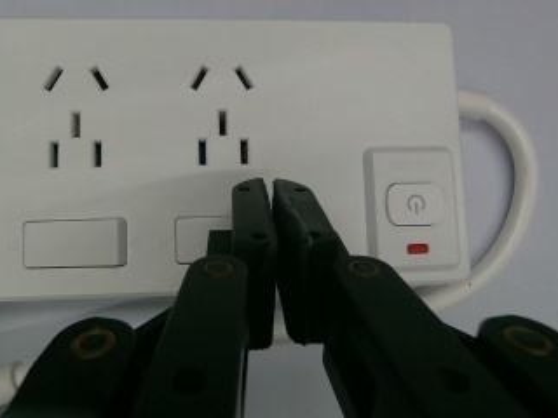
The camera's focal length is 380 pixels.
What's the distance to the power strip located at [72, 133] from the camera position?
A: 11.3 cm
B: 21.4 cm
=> A
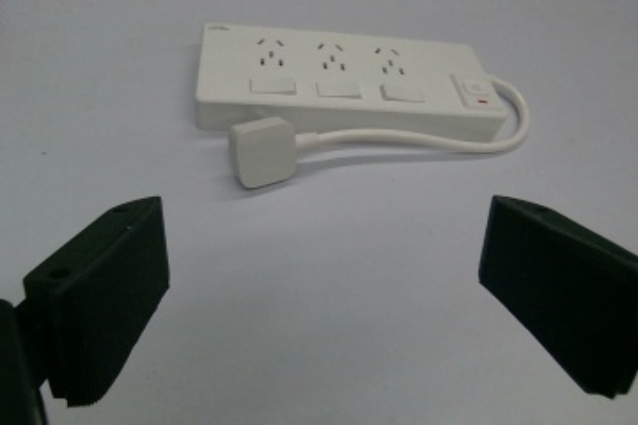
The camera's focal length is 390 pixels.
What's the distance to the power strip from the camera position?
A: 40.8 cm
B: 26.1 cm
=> B
